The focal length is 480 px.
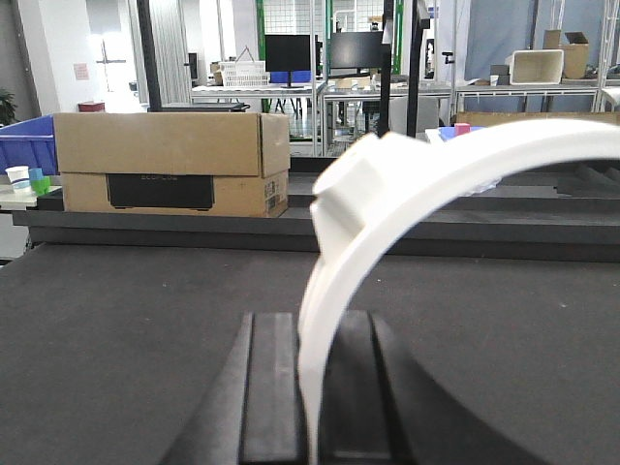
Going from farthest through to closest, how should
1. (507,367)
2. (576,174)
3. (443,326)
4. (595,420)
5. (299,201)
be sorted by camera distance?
(576,174) > (299,201) > (443,326) > (507,367) > (595,420)

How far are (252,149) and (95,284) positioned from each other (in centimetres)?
39.0

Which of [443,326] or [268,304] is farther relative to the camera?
[268,304]

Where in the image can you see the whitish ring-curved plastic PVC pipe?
[417,165]

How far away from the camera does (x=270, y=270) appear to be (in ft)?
3.022

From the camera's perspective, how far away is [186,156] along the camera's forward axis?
99.1cm

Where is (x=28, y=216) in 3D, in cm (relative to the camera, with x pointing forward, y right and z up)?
(106.4, -61.9, 0.1)

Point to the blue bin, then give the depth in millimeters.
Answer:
[25,150], 1663 millimeters

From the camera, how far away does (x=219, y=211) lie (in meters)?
1.018

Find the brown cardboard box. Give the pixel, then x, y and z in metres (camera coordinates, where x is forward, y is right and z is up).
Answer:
(164, 146), at (0.994, -0.302, 0.145)

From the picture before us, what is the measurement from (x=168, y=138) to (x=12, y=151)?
1.014m

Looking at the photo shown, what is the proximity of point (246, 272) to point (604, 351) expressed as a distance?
0.586 meters

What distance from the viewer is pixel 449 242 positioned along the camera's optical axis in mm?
937

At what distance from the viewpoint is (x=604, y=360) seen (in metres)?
0.641

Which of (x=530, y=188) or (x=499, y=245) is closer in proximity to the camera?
(x=499, y=245)

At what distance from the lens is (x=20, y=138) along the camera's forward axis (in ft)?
5.417

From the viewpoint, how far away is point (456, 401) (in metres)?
0.081

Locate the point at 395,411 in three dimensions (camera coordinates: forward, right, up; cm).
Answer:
(7.4, 1.3, -3.0)

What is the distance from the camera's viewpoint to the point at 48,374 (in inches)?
25.71

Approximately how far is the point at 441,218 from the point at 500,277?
26.6cm
